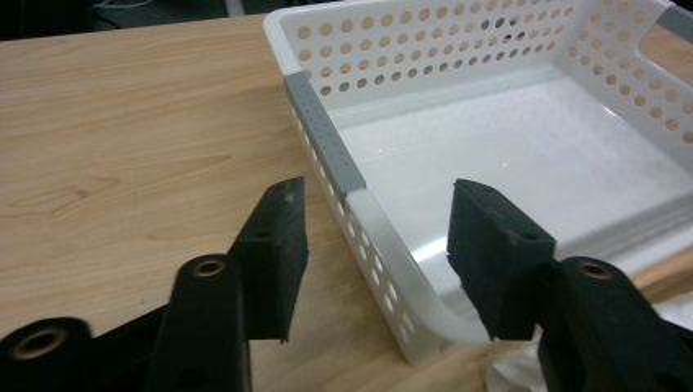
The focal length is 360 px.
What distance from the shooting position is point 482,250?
8.6 cm

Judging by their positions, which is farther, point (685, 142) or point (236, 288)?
point (685, 142)

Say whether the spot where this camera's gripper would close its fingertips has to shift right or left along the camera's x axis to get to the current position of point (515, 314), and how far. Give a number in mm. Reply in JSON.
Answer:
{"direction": "right", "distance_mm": 27}

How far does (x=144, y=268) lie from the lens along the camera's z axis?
19.7 cm

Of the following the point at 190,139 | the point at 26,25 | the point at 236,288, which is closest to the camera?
the point at 236,288

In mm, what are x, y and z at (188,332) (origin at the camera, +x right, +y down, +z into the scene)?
(-24, 21, 54)

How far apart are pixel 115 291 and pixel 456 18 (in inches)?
11.28

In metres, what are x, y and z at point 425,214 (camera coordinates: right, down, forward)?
(0.052, 0.013, 0.229)

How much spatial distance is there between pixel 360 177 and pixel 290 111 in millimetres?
161

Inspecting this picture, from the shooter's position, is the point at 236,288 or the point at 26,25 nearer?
the point at 236,288

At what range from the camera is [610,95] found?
30.3 centimetres

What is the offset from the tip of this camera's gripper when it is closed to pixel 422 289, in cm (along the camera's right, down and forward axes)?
(1.4, 2.4, 0.2)

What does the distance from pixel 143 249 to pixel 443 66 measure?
25.7 cm

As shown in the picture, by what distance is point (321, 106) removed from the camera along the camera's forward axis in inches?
6.45

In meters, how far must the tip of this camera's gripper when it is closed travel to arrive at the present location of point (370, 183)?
0.13

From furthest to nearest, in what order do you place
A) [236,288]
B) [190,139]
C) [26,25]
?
[26,25]
[190,139]
[236,288]

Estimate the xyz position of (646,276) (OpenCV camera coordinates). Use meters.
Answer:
(0.182, 0.049, 0.212)

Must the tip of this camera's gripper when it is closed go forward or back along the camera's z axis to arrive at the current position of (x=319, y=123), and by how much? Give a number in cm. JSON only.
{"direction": "forward", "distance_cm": 4.5}

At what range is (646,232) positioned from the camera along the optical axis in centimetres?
23.2

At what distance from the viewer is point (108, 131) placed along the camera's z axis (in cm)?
25.7

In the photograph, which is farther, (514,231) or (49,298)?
(49,298)

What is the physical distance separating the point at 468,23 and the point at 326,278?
219 mm

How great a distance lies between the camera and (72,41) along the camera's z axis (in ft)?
1.06

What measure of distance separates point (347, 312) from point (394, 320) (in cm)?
2.9

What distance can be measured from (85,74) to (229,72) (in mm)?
118

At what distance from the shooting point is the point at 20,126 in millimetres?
255

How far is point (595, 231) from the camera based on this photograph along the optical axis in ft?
0.76
